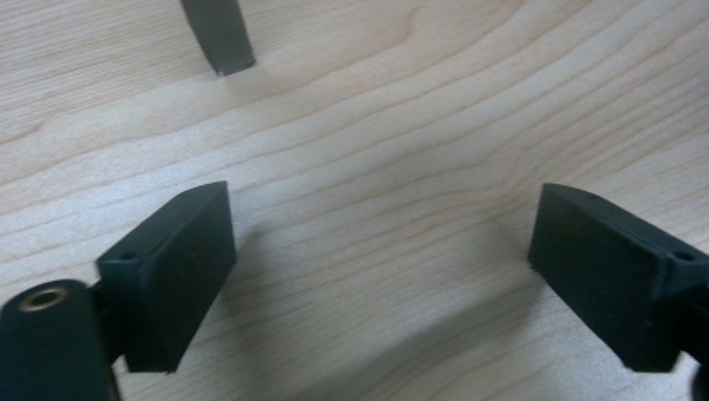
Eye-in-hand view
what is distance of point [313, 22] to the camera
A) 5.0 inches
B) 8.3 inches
A
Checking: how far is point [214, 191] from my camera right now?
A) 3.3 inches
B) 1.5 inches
A
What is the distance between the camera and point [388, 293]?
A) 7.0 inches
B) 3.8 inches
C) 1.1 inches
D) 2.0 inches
B
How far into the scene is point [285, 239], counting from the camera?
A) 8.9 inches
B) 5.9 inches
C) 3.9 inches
C
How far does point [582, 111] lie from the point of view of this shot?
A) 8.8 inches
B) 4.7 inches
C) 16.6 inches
B
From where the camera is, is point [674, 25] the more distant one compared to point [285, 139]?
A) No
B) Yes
B
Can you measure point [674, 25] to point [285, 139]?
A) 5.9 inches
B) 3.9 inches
A
